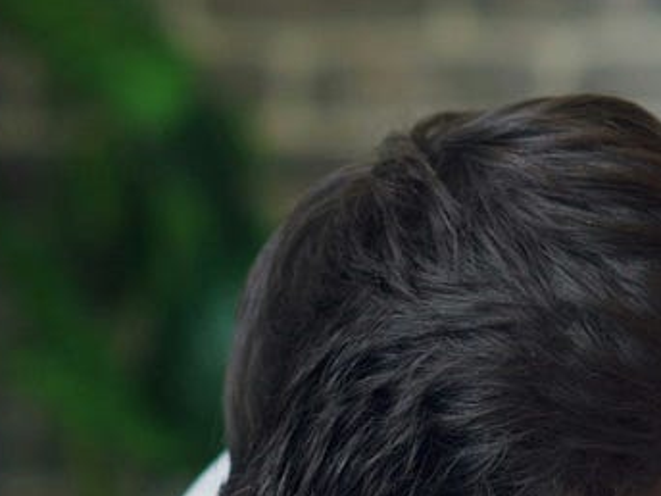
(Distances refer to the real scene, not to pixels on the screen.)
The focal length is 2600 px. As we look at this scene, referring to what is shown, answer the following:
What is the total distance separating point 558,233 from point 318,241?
9 centimetres

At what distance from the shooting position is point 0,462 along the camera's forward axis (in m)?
2.58

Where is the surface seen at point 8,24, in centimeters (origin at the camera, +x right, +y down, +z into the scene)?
(-28, -20, 230)

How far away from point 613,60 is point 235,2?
39cm

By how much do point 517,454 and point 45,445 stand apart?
178 cm

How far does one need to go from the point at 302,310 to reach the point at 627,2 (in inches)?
70.3

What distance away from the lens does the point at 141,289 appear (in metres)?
2.39

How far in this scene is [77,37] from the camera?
7.19 feet

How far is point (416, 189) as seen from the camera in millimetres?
892

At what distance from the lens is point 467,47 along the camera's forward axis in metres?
2.59

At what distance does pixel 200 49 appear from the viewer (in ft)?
8.33

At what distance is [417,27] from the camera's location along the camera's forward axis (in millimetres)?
2578

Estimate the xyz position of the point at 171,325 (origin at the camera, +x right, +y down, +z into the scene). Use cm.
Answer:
(-14, 7, 232)

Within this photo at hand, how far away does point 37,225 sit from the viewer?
249cm

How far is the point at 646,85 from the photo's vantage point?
2.62 m

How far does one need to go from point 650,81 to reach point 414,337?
1.82 metres

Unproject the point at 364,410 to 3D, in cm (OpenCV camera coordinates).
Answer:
(1, 5, 83)

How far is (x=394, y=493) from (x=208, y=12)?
1.75m
